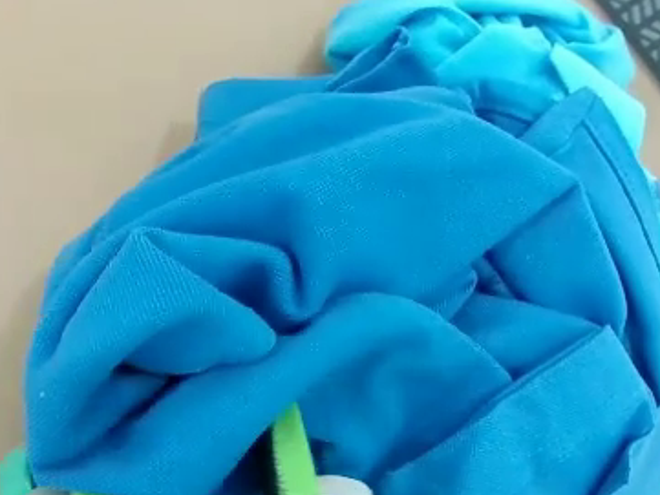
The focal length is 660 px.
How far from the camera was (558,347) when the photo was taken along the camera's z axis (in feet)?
0.569

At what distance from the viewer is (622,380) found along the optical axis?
175 millimetres

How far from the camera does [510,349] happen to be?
0.170 m

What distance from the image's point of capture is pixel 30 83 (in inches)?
10.53

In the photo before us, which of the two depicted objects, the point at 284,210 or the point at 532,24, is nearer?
the point at 284,210

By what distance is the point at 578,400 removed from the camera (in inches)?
6.63

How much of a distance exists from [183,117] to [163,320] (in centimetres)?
19.1

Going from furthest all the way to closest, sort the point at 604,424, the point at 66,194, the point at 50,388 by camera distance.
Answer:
1. the point at 66,194
2. the point at 604,424
3. the point at 50,388

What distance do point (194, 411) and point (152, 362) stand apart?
1.3 centimetres

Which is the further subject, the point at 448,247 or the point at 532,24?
the point at 532,24

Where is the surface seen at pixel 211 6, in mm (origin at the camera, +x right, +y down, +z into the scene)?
(-55, -119, 308)

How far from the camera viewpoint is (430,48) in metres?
0.254

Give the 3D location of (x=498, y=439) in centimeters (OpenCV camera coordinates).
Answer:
(4.2, 4.6, 15.5)

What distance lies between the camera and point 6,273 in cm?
25.0

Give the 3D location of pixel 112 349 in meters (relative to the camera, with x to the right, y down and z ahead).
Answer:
(-0.039, 0.019, 0.114)

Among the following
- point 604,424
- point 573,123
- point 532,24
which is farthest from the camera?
point 532,24

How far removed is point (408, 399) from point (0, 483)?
0.559 feet

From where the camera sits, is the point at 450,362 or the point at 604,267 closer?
the point at 450,362

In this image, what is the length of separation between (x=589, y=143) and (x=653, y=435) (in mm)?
93

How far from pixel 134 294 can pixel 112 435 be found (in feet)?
0.093

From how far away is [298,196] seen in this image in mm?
139

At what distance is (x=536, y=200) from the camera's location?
0.551 feet

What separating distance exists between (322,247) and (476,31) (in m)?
0.164
